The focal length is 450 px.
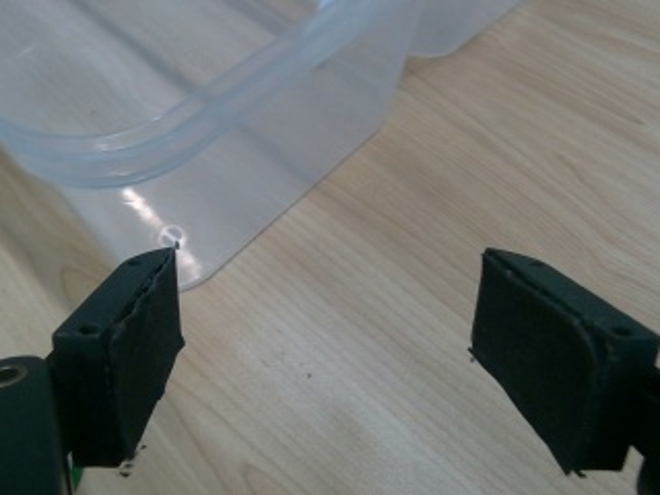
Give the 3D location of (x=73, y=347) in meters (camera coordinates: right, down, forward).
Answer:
(-0.038, 0.015, 0.063)

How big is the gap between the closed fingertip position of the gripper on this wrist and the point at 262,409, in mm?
88

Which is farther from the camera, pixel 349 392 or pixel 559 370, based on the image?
pixel 349 392

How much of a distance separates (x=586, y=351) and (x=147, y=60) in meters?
0.270

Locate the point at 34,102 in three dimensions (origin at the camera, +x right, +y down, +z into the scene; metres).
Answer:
(-0.164, -0.081, 0.233)

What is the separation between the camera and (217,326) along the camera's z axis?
18.9 cm

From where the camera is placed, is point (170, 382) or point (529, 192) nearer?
point (170, 382)

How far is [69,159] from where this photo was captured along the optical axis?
10.7cm

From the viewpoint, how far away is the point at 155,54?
261 mm

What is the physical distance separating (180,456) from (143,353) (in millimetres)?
109

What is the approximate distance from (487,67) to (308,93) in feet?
0.384

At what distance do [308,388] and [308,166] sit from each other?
0.370 feet

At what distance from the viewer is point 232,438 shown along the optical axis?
0.169 m

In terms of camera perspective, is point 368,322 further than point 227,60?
No

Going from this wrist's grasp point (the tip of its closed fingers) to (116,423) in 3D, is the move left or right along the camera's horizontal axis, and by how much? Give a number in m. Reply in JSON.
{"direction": "left", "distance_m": 0.031}

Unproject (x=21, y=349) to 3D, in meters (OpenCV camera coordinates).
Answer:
(-0.128, 0.042, 0.174)

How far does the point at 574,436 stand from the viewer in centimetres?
7.4

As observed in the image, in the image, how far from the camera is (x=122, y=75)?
0.250 metres

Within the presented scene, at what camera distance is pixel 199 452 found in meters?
0.165

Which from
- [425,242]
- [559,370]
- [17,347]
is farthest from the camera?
[425,242]

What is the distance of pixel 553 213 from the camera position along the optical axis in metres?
0.239

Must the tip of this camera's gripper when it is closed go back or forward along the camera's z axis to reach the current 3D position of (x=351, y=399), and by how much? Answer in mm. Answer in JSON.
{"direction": "forward", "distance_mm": 69}

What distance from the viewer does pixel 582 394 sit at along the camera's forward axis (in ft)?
0.238

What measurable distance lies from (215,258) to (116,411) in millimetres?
139

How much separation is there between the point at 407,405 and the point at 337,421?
2.9 centimetres

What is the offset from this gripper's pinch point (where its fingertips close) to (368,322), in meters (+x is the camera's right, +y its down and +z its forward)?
(0.018, 0.026, 0.085)

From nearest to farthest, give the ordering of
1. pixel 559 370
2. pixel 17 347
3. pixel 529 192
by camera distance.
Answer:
pixel 559 370, pixel 17 347, pixel 529 192
